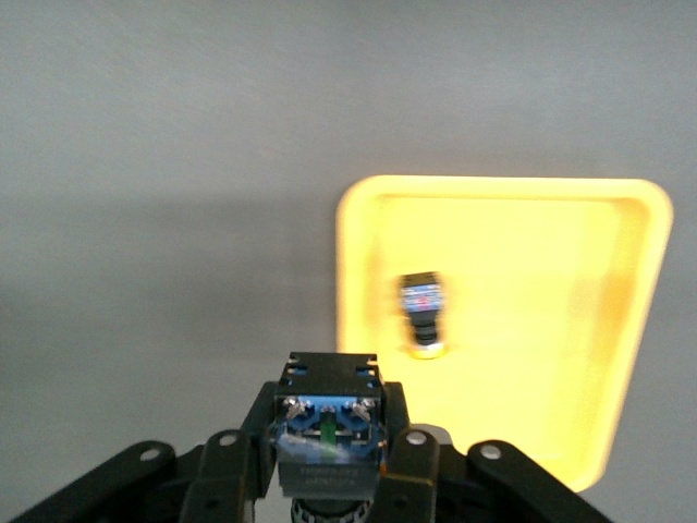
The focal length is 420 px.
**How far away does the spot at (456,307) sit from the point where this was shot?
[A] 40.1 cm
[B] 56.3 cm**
A

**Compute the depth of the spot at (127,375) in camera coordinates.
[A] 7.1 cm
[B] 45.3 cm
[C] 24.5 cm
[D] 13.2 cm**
B

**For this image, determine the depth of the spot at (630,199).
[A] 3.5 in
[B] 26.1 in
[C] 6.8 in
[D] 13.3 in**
D

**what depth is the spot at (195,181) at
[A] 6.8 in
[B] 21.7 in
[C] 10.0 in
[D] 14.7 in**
D

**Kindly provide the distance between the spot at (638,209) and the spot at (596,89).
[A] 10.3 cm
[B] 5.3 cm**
A

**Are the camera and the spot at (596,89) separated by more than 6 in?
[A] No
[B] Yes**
B

